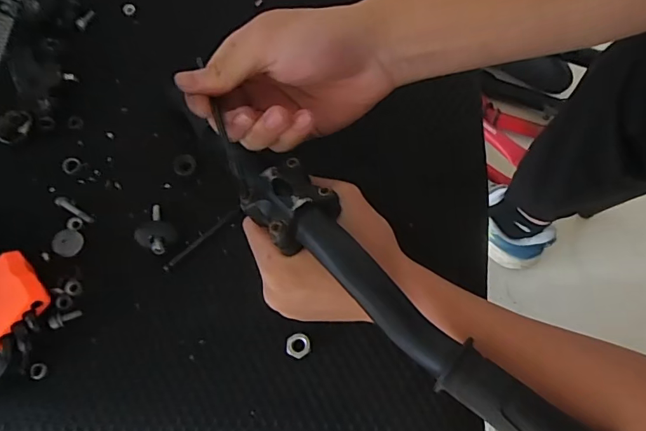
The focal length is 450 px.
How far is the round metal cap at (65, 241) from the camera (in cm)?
35.3
